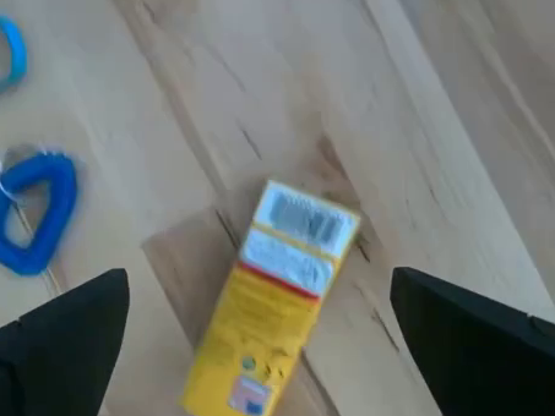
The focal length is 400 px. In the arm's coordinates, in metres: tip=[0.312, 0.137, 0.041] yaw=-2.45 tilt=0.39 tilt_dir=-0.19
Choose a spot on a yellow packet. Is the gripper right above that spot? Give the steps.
Yellow packet: at (278, 305)
Spot straight below the gripper: (285, 259)
Gap right in the picture ≈ -0.002 m
Gap up in the picture ≈ -0.017 m
Picture right, in the arm's axes = (cos(yaw), sin(yaw)) = (cos(-2.45), sin(-2.45)) = (-0.770, -0.638)
Picture up, in the arm's axes = (-sin(yaw), cos(yaw)) = (0.638, -0.770)
Move = gap right · picture right + gap up · picture up = -0.002 · (-0.770, -0.638) + (-0.017) · (0.638, -0.770) = (-0.009, 0.014) m
New position = tip + move = (0.312, 0.137) + (-0.009, 0.014) = (0.303, 0.151) m
Length of the move = √((-0.009)² + 0.014²) = 0.017 m
Lined up (within 0.02 m)? 0.017 < 0.02, so yes
